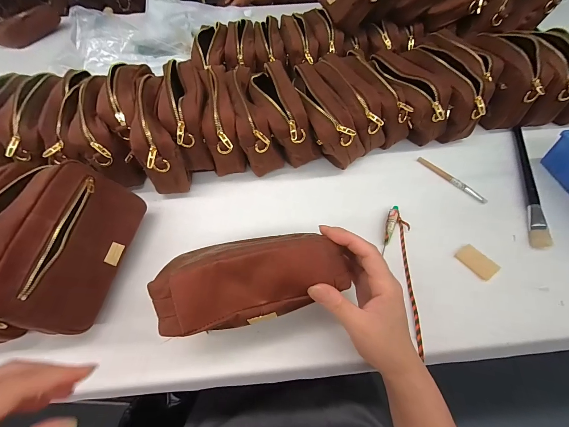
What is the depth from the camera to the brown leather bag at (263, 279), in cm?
25.2
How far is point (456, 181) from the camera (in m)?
0.452
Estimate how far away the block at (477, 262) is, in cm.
35.7
